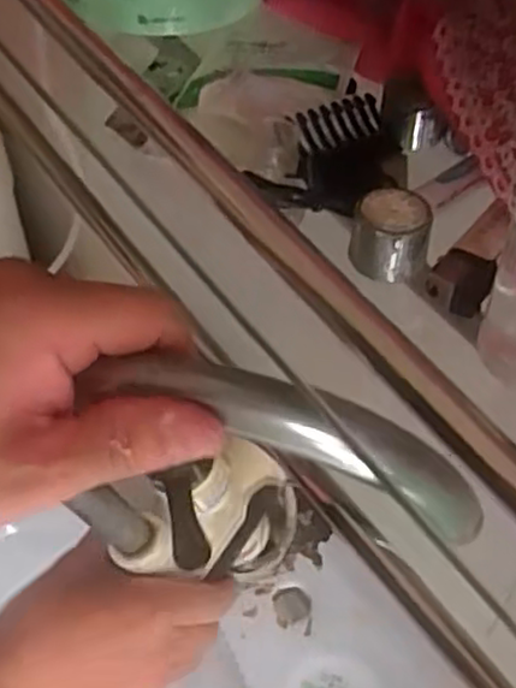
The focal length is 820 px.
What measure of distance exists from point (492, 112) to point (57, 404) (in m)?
0.160

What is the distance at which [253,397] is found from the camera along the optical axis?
0.257m

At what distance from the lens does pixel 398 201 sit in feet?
0.803

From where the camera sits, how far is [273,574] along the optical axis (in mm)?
605

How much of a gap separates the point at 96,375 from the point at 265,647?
36.9 cm

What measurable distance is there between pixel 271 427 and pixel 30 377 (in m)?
0.073

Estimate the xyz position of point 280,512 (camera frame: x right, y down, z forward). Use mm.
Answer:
(18, 132, 631)

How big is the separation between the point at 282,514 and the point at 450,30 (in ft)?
1.419

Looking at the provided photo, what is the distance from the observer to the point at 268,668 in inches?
22.04

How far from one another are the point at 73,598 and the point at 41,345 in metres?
0.252

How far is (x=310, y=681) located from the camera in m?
0.551

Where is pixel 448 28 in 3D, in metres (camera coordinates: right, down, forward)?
(0.063, -0.103, 0.271)

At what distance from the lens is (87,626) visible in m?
0.440

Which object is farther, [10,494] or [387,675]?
[387,675]

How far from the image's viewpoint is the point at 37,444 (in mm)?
250

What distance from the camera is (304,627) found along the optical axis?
1.877 feet

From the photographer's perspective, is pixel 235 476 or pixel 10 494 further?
pixel 235 476

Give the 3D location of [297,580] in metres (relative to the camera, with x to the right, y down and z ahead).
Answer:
(0.030, 0.177, 0.602)

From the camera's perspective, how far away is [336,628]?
1.896 ft
